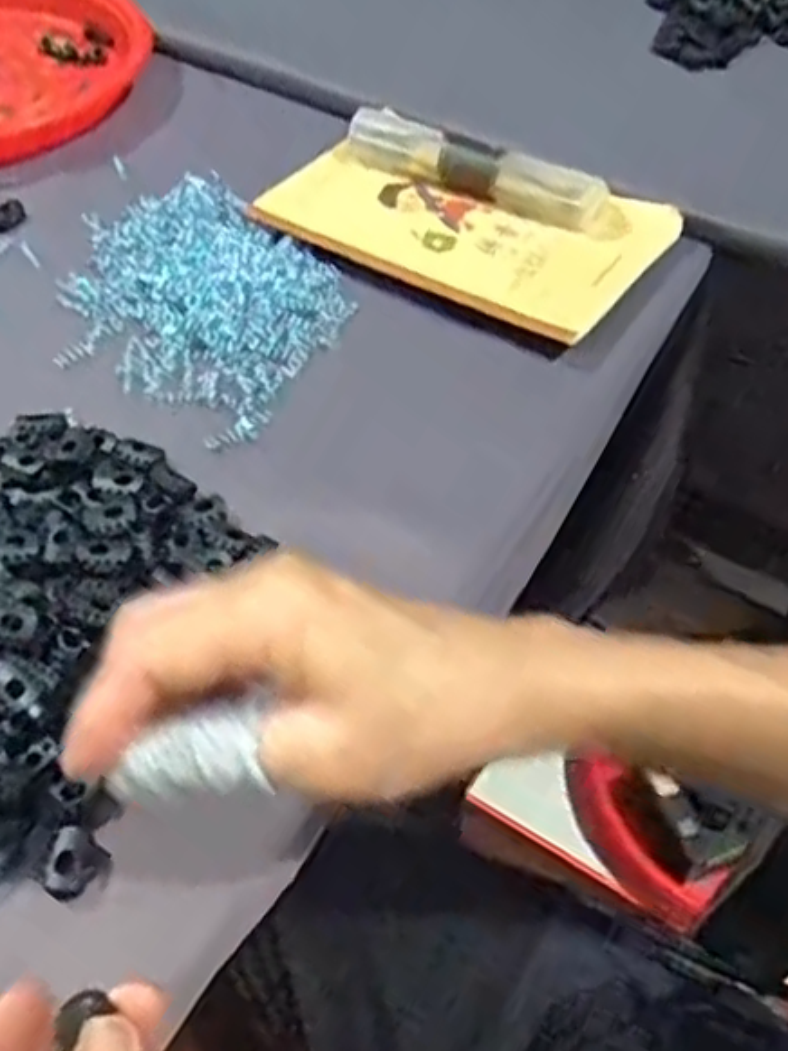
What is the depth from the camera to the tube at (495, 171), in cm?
60.2
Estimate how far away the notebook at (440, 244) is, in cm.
59.4
